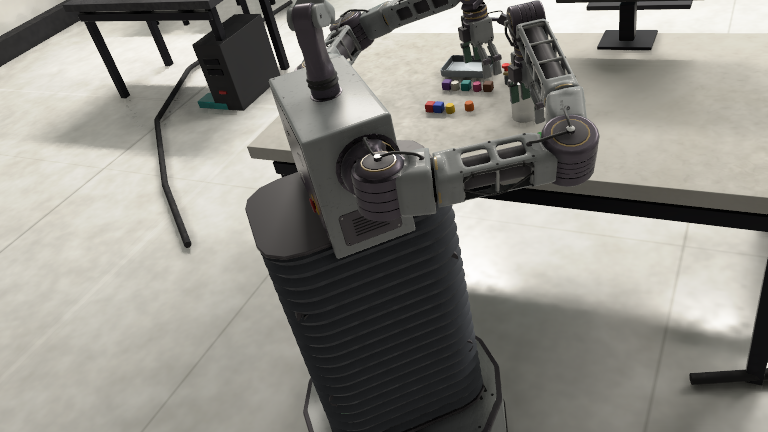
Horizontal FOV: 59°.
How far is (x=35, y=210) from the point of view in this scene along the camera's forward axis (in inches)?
149.40

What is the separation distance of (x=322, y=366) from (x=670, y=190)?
3.195ft

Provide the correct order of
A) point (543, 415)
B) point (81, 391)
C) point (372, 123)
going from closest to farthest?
point (372, 123) < point (543, 415) < point (81, 391)

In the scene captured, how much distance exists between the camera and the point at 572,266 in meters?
2.603

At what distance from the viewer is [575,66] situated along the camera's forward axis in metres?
2.289

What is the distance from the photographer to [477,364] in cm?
186.5

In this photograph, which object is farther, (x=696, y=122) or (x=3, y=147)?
(x=3, y=147)

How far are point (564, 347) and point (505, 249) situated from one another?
1.842 ft

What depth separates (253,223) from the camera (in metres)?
1.533

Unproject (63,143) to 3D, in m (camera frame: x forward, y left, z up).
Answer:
(4.424, 2.107, 0.477)

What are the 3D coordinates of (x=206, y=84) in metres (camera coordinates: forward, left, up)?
(4.719, 1.245, 0.922)

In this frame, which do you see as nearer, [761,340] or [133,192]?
[761,340]

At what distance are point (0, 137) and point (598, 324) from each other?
426.9 centimetres

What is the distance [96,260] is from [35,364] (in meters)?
0.643

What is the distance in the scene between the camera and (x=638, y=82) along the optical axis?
2.125 meters

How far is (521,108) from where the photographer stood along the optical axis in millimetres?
2045

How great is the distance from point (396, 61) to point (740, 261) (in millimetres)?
1474

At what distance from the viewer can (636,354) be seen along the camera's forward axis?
222.5 centimetres

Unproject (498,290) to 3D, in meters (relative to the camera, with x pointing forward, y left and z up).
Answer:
(2.581, -0.439, -0.286)

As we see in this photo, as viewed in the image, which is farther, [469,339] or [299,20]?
[469,339]

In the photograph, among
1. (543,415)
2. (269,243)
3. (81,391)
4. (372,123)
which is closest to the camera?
(372,123)

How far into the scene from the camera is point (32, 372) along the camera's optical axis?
2.744m

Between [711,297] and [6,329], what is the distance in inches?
114.48
